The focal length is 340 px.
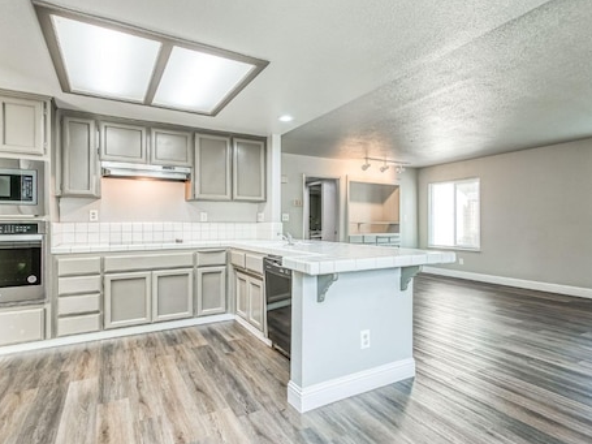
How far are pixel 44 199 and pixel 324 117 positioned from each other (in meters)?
3.05

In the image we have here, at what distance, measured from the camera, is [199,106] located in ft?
10.5

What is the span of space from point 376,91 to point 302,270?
7.28 feet

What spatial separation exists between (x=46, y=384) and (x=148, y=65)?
2368 millimetres

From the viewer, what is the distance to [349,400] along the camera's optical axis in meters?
2.15

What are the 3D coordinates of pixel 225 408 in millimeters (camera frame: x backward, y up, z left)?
(-2044, -1137, 433)

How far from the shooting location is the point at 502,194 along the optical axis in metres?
6.27

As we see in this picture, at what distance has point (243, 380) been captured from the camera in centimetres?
239

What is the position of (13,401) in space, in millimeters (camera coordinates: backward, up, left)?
(-2088, -1140, 1796)

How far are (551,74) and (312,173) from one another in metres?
4.07

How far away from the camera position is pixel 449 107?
148 inches

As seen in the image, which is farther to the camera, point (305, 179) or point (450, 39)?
point (305, 179)

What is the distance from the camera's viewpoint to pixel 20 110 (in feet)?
9.37

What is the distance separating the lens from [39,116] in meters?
2.92

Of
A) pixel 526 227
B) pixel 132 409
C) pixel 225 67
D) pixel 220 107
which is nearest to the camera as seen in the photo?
pixel 132 409

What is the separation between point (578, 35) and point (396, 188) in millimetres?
5278

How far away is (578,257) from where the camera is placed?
5.25 metres

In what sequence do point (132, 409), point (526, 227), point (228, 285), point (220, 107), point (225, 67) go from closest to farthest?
1. point (132, 409)
2. point (225, 67)
3. point (220, 107)
4. point (228, 285)
5. point (526, 227)

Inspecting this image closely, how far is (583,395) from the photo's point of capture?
2261mm

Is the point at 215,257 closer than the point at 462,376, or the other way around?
the point at 462,376

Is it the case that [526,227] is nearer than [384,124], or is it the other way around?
[384,124]

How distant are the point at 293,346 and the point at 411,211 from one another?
644cm

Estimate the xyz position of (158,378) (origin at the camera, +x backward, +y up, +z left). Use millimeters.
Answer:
(-2424, -1137, 1009)
